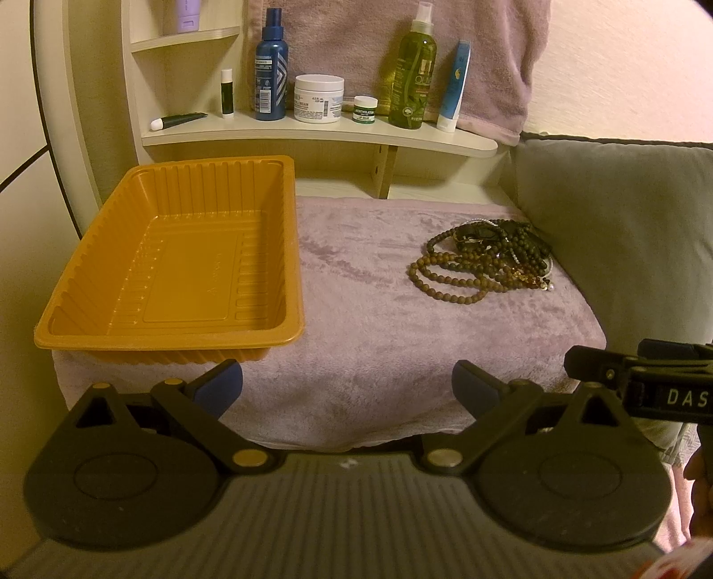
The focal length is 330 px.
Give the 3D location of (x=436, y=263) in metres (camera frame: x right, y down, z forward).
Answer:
(0.096, -0.021, 0.358)

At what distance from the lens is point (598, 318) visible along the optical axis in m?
0.325

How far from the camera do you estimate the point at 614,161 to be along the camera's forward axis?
30.3 cm

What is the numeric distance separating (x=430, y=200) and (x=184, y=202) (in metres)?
0.343

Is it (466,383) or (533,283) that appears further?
(533,283)

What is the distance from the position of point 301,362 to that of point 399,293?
0.396ft

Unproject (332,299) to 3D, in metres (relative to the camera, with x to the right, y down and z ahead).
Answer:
(-0.016, 0.015, 0.307)

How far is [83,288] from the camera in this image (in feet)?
0.709

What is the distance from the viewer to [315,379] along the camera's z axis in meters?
0.256

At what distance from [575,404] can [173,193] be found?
1.391ft

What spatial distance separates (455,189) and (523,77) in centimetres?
22.5

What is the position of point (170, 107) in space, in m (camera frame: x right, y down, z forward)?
(-0.268, -0.261, 0.390)

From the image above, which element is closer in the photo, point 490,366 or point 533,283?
point 490,366

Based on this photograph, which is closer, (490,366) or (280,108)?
(490,366)

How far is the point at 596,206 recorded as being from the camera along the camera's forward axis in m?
0.324

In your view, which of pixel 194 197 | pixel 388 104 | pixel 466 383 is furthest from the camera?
pixel 388 104

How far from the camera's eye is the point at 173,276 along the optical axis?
30.4cm

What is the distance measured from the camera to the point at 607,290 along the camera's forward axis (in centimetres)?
31.5

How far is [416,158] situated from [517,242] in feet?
0.734

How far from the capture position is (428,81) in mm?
361

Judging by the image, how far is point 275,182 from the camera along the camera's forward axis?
37.7 centimetres

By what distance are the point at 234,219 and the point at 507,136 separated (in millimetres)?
426

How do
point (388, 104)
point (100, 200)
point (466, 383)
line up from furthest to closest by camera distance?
point (100, 200)
point (388, 104)
point (466, 383)
